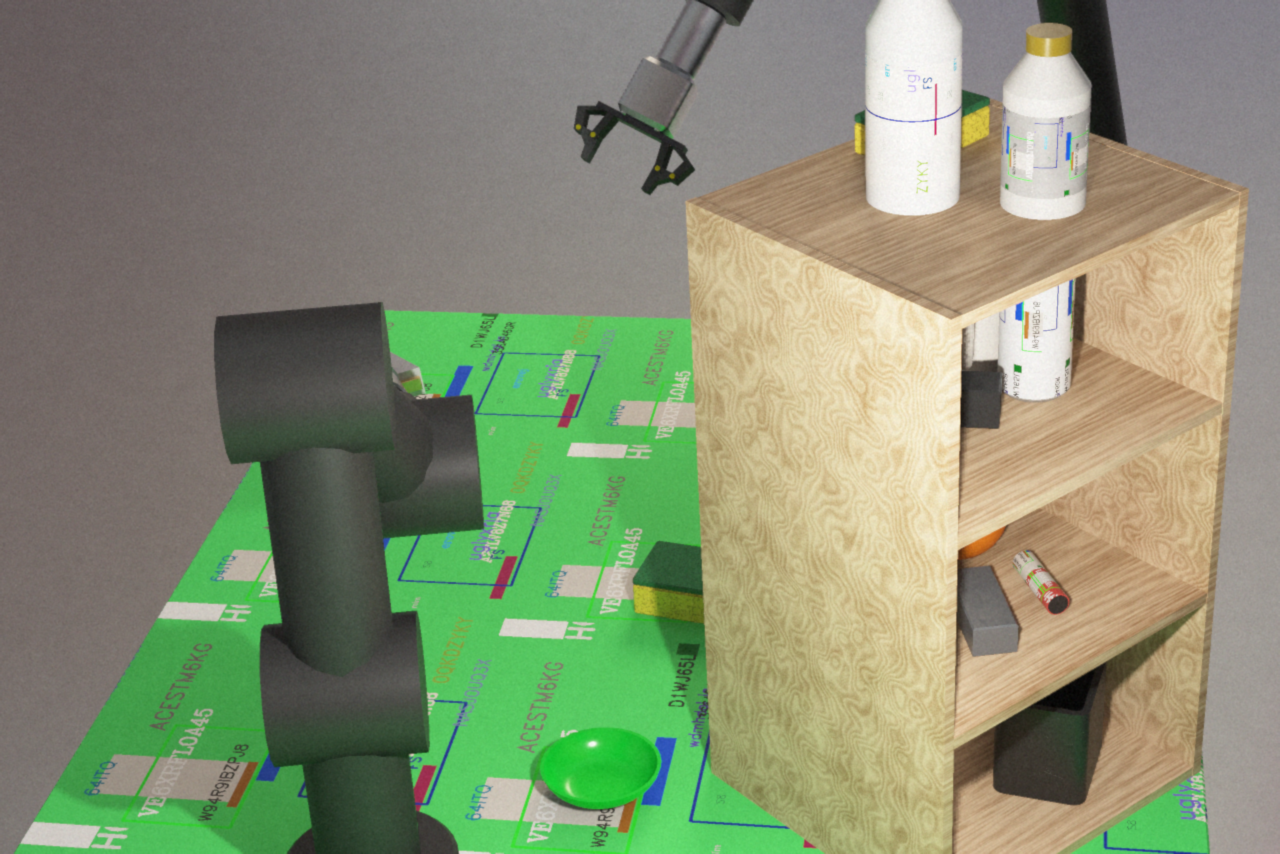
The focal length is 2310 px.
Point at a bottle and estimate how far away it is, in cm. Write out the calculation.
Location: (1045, 128)
Endpoints: (1042, 218), (1049, 23)
Apparent span = √((1049 - 1042)² + (218 - 23)²) = 195 px
Actual span ≈ 13.0 cm
Distance from the camera = focal length · actual span / apparent span = 2310 · 13.0 / 195 = 154.0 cm
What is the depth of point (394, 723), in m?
1.618
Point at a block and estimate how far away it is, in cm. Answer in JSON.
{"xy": [984, 613], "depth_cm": 169.1}
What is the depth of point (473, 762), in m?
1.892
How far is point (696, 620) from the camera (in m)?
2.049
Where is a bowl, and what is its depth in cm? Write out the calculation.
Location: (600, 767)
Endpoints: (540, 768), (659, 768)
Apparent span = 659 - 540 = 119 px
Actual span ≈ 9.6 cm
Distance from the camera = focal length · actual span / apparent span = 2310 · 9.6 / 119 = 186.4 cm
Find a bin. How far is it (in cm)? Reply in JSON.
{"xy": [1053, 743], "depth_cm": 176.7}
